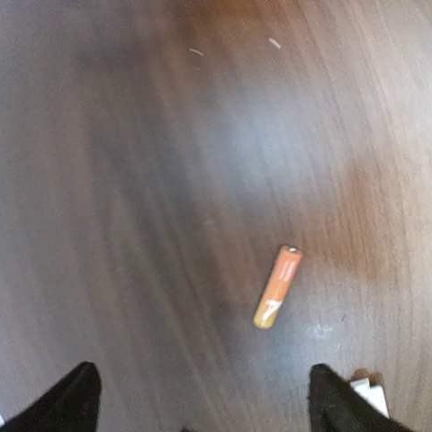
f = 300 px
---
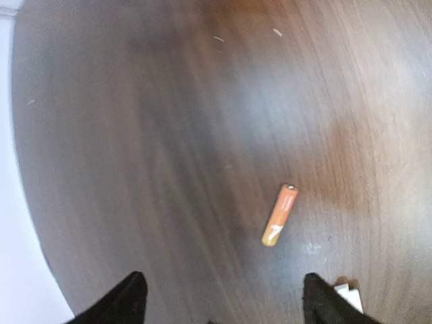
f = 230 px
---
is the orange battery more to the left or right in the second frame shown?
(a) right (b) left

a

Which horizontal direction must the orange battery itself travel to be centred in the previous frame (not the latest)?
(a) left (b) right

a

